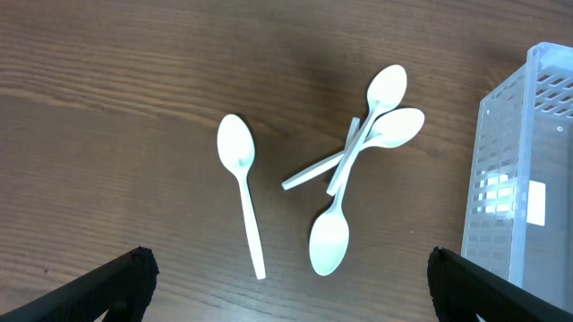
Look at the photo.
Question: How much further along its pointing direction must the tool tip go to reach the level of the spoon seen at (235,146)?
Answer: About 20.8 cm.

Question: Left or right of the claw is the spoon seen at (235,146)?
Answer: Hmm, left.

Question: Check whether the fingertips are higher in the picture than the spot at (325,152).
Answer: No.

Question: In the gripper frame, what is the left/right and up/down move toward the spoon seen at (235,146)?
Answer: It's 5.4 cm to the left and 4.7 cm down in the gripper's frame.

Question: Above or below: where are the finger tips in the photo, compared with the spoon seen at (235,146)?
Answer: The finger tips appear below the spoon seen at (235,146) in the photo.

